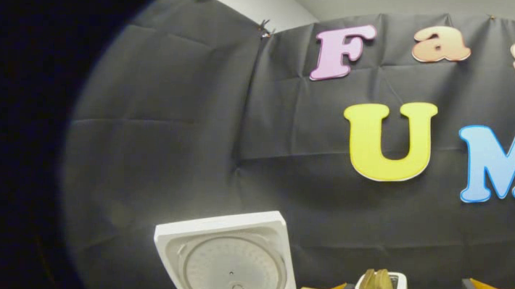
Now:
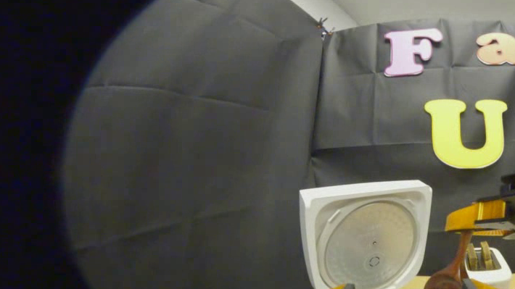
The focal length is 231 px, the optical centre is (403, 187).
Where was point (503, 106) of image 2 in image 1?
[432, 109]
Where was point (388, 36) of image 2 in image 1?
[320, 36]
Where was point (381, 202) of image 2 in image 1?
[226, 237]
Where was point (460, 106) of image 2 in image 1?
[383, 111]
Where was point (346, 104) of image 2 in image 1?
[270, 111]
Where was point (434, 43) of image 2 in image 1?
[366, 41]
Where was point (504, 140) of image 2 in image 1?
[431, 149]
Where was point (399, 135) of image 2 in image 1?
[317, 144]
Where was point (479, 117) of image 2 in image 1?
[403, 123]
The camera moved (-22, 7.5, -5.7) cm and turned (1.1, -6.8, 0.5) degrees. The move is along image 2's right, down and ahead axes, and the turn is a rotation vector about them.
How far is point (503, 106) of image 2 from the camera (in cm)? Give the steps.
In image 1: (432, 109)
Lens distortion: too large to triangulate
Estimated depth ~ 87.3 cm
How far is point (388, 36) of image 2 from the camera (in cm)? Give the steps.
In image 1: (320, 36)
Lens distortion: too large to triangulate
Estimated depth ~ 94.5 cm
